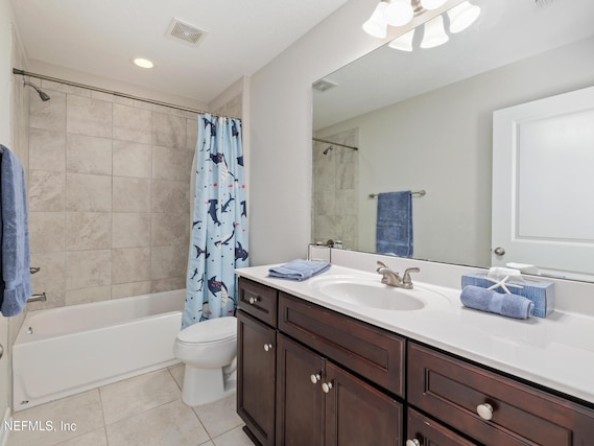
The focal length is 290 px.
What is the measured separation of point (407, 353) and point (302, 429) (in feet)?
2.09

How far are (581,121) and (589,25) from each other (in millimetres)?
308

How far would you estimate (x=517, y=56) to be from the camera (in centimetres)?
106

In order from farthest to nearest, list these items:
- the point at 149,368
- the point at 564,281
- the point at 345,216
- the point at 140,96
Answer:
the point at 140,96, the point at 149,368, the point at 345,216, the point at 564,281

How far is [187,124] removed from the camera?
9.80 feet

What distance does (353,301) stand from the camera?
137 centimetres

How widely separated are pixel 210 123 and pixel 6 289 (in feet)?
5.46

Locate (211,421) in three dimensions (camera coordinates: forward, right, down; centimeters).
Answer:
(165, -49, 113)

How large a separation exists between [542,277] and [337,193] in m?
1.05

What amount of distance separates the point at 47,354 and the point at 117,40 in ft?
6.96

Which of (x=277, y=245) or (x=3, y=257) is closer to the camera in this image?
(x=3, y=257)

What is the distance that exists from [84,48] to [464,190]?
268 centimetres

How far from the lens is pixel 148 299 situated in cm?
273

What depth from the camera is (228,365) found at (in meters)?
1.94

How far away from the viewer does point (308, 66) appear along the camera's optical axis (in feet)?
6.27

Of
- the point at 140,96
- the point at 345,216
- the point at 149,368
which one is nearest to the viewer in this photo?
the point at 345,216

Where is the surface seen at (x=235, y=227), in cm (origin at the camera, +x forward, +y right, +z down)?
(240, -51, 4)

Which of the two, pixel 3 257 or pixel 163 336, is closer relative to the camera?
pixel 3 257

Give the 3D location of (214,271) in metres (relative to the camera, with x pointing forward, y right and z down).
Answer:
(2.28, -0.65, 0.38)

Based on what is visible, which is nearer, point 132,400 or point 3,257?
point 3,257

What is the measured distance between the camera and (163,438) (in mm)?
1525

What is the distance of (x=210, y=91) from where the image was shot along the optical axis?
9.32 feet

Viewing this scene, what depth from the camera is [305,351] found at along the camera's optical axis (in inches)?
44.1
